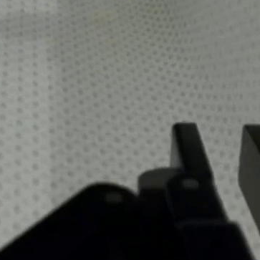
Question: What's the depth of the point at column 197, row 177 in this frame (m)?
Answer: 0.130

Question: If I'm looking through this camera, how far away is the point at column 34, row 68 (m)?
Answer: 0.314

Question: Which is farther from the spot the photo was taken from, the point at column 58, row 11 or the point at column 180, row 146?
Answer: point at column 58, row 11

Question: quick q: the point at column 160, row 201 under 0.29 m from the cam? True or false?
Answer: true

Question: What is the distance between the camera and the point at column 59, row 44 (m)?
Answer: 0.339

Question: The point at column 246, row 251: more than 0.23 m from the lens or not? True or false?
Answer: false

Question: Next, the distance between the point at column 246, row 251 and the point at column 197, row 177. (in m)
Answer: 0.036

